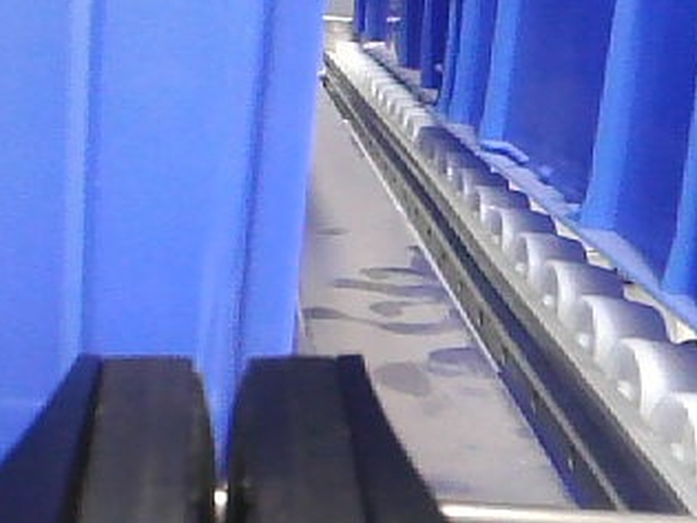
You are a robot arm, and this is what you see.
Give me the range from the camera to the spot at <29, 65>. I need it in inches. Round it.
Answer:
Roughly 7 inches.
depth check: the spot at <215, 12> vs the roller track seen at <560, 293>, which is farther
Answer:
The roller track seen at <560, 293>.
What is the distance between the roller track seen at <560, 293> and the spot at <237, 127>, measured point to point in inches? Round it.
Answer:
Roughly 8 inches.
